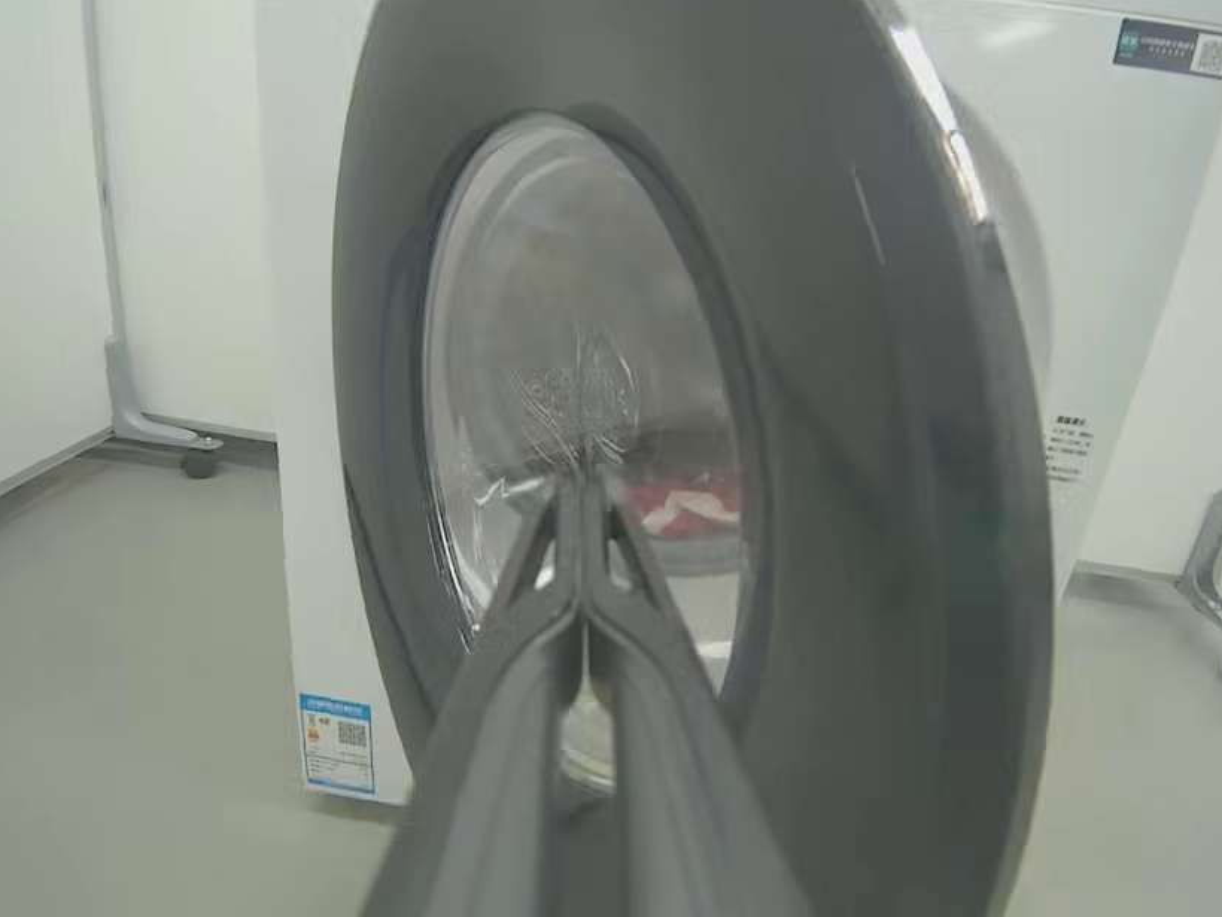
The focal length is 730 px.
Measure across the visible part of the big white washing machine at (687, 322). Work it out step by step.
Physical span ≈ 57.7 cm
Edge pixels: (277, 322), (1155, 322)
Apparent span = 1155 - 277 = 878 px
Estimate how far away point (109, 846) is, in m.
0.61
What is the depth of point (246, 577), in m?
1.01
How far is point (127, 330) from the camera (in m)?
1.20
